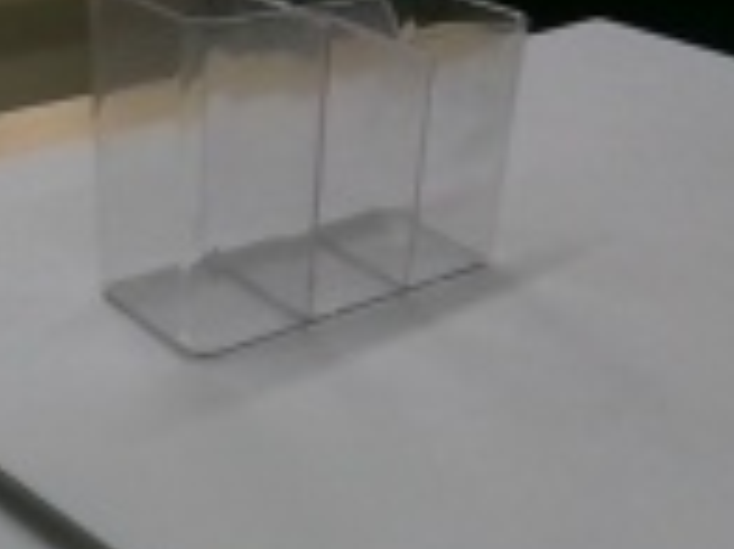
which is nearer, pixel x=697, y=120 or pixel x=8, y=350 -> Pixel x=8, y=350 sits closer.
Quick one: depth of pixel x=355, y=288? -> 38.8 centimetres, roughly.
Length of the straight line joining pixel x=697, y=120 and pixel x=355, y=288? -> About 26.4 centimetres, straight-line.
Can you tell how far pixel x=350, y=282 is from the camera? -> That's 38.4 centimetres.
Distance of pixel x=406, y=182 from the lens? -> Its depth is about 38.4 centimetres.
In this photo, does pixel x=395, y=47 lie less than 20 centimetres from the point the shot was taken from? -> No
